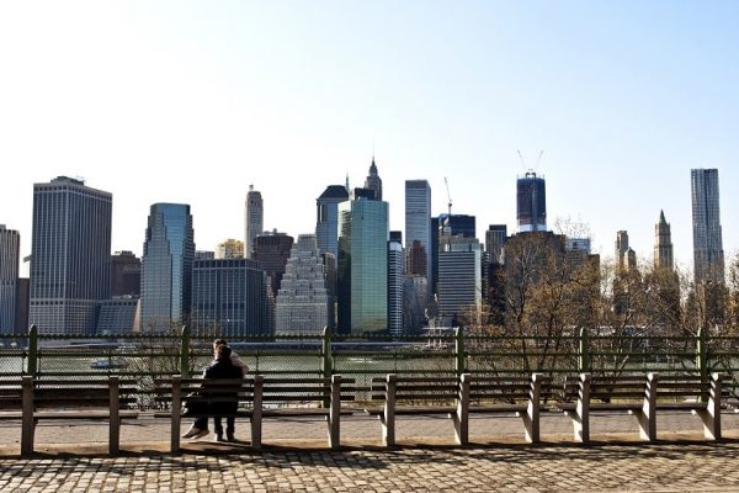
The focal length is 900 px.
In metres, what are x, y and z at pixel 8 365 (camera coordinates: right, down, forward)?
(-9.17, 3.02, 22.80)

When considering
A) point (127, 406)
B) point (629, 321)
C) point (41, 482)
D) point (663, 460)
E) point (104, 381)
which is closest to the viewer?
point (41, 482)

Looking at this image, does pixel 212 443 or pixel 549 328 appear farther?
pixel 549 328

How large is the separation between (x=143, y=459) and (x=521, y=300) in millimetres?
26742

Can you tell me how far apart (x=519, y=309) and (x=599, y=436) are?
24007 mm

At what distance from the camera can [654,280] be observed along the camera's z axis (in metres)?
45.4

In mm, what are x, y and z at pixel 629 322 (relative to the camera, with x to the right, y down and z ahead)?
(11570, 3364, 39906)

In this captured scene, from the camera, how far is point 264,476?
9922 mm

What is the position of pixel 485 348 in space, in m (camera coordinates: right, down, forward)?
(3.75, 3.27, 28.92)

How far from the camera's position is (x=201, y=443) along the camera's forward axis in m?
12.4

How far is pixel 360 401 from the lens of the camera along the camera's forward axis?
54.8 ft

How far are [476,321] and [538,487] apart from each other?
3419 centimetres

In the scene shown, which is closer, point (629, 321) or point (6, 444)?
point (6, 444)

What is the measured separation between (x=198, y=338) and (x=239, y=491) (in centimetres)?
904

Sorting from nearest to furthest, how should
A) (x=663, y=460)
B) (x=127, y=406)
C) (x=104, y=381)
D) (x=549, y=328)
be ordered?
(x=663, y=460), (x=104, y=381), (x=127, y=406), (x=549, y=328)

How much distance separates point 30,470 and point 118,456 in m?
1.23

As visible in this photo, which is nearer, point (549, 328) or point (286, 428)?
point (286, 428)

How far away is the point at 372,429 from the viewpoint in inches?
570

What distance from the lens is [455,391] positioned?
13.8 meters

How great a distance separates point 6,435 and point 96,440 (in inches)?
63.3

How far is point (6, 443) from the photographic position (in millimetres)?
12594

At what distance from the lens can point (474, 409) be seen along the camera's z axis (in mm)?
12359

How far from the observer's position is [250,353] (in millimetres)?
17000
